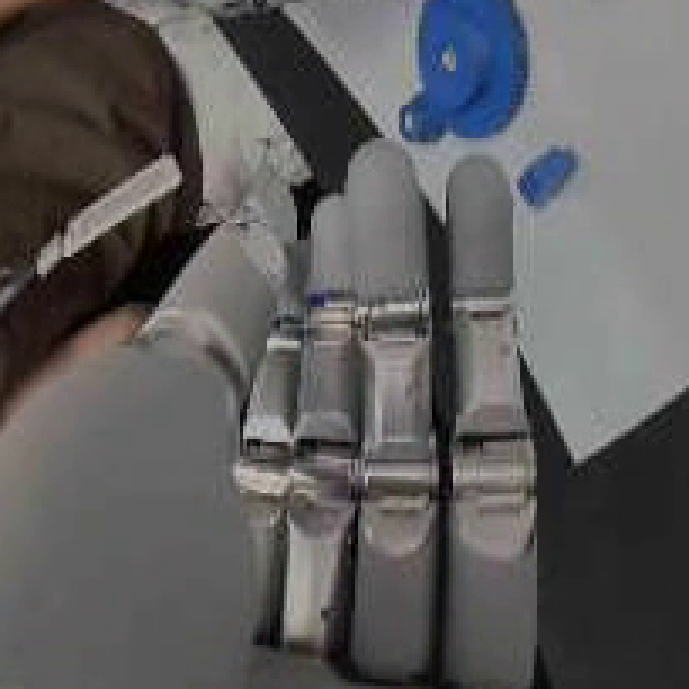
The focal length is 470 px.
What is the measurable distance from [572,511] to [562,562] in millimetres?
33

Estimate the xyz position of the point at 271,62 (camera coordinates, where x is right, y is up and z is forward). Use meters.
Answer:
(-0.056, 0.207, 0.396)

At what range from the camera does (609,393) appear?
204 millimetres

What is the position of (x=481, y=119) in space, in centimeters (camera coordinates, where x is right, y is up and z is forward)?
(6.6, 8.1, 20.7)

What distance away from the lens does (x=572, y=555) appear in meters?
0.25

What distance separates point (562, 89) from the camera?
0.18m

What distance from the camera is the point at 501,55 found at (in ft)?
0.60

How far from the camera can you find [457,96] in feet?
0.67

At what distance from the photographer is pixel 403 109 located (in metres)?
0.24

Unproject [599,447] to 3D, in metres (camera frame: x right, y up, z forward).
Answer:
(0.128, -0.038, 0.217)

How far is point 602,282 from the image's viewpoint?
0.632 ft

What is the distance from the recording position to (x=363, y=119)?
31.4cm

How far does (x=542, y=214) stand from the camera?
0.21 metres
